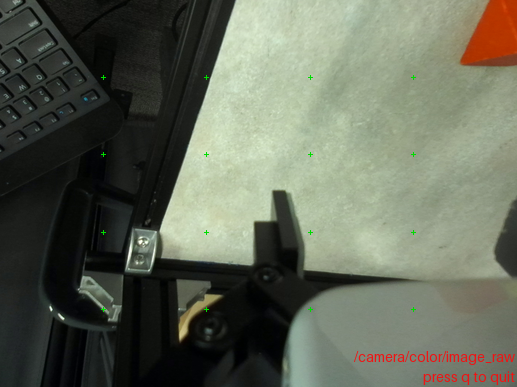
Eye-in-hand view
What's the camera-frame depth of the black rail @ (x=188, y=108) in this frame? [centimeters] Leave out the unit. 22.6
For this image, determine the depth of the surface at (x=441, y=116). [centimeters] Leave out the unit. 27.5
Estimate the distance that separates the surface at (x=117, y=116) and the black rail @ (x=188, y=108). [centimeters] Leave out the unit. 20.0
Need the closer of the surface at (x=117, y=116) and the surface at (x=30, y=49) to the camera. surface at (x=30, y=49)
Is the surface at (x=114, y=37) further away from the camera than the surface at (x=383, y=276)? yes
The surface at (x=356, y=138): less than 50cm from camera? yes
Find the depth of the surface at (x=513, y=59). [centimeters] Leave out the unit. 23.0
